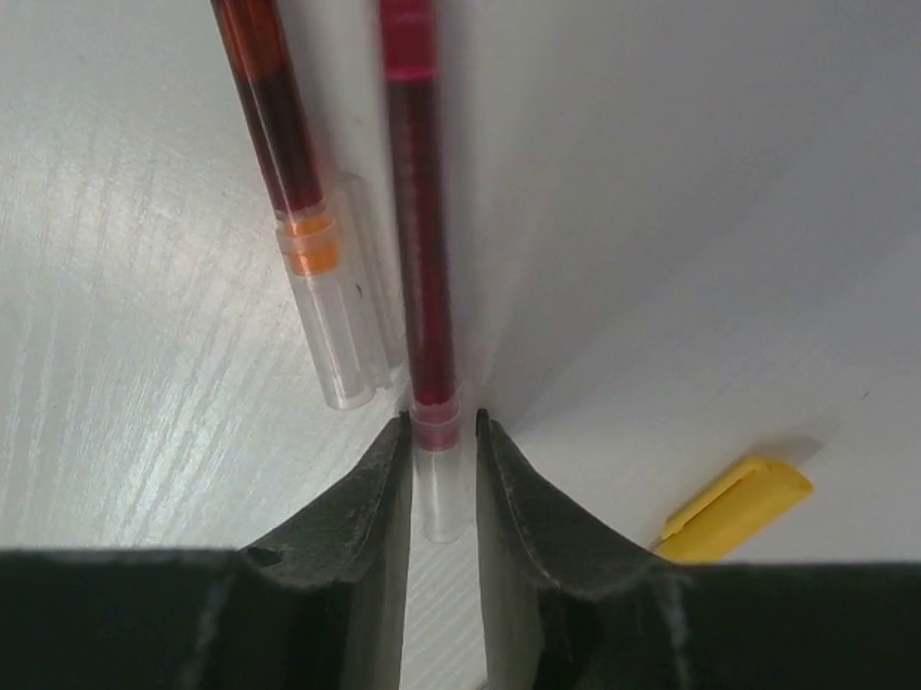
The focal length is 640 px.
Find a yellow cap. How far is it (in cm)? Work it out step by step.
Pixel: (734, 506)
Edge pixels: (710, 484), (747, 538)
Size in pixels = sqrt((747 - 710)^2 + (538 - 484)^2) = 65 px
Physical size: about 1.6 cm
Distance from the camera = focal length * physical size / size in pixels = 640 * 1.6 / 65 = 15.8 cm
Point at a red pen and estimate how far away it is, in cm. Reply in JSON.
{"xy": [270, 104], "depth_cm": 10.5}
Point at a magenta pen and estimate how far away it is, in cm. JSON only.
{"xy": [418, 223], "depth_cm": 11.7}
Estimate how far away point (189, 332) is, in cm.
14.0
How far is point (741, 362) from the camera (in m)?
0.140
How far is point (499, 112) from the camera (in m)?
0.112
